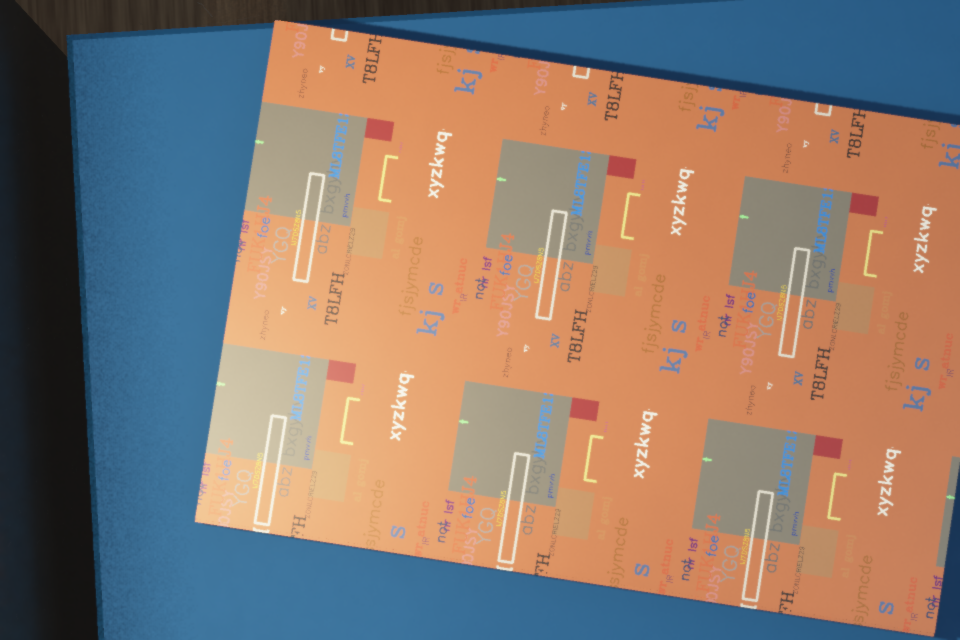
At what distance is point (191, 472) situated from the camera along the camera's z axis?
0.956 metres

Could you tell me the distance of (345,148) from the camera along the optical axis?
949mm

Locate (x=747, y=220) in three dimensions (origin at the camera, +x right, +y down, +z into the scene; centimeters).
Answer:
(7.8, -2.9, 94.8)

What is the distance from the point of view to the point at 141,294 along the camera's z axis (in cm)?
95.9

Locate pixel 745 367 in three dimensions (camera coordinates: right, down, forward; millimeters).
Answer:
(78, 14, 945)

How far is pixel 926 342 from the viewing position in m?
0.946

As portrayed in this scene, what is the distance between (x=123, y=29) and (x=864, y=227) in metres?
0.828

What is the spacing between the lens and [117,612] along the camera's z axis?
954 millimetres

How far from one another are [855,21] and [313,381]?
194mm

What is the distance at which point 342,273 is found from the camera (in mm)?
947

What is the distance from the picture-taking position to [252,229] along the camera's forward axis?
0.948 m

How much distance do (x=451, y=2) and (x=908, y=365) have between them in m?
0.798

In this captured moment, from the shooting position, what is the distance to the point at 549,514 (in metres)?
0.943

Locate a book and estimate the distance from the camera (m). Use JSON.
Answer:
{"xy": [594, 330], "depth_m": 0.946}

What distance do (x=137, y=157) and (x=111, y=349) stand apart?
2.27 inches
